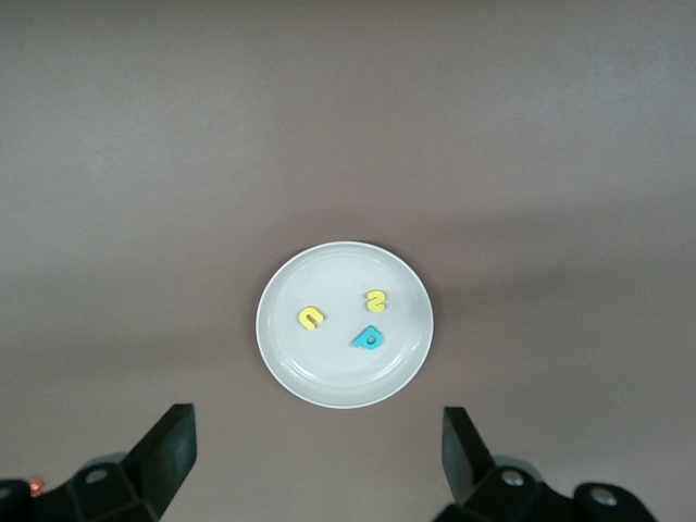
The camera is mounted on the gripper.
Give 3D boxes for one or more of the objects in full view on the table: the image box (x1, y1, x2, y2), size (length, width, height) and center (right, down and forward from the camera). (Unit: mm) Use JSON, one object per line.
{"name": "white plate", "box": [256, 241, 434, 409], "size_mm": [194, 193, 18], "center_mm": [-4, 75, 486]}

